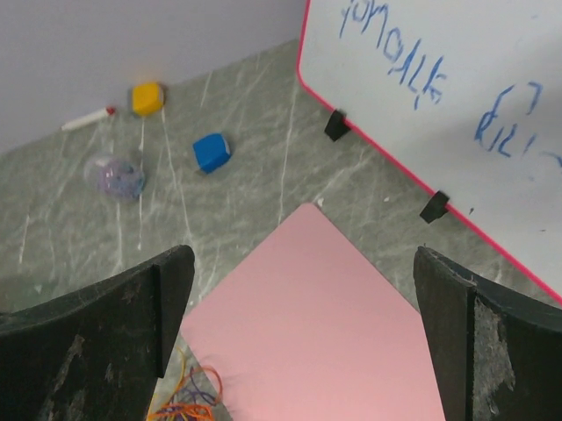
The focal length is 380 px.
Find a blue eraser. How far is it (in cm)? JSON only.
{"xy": [210, 146], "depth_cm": 49.9}
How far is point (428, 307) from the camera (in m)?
0.127
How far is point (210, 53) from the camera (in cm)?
54.6
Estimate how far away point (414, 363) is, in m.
0.360
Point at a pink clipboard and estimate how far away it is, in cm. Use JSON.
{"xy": [306, 329], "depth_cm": 40.3}
